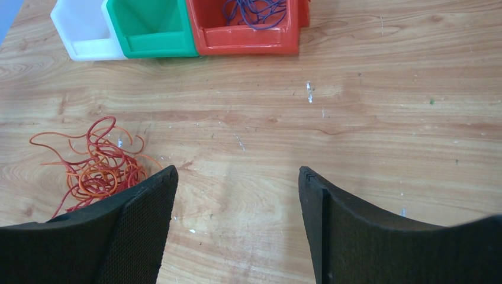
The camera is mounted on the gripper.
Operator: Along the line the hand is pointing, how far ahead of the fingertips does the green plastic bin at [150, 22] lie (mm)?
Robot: 288mm forward.
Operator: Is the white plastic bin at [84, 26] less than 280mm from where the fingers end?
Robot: Nope.
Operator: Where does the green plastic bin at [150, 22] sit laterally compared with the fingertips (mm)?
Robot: Should be 138mm to the left.
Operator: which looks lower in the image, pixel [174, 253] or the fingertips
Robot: Pixel [174, 253] is lower in the image.
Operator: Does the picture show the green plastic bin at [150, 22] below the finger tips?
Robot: Nope.
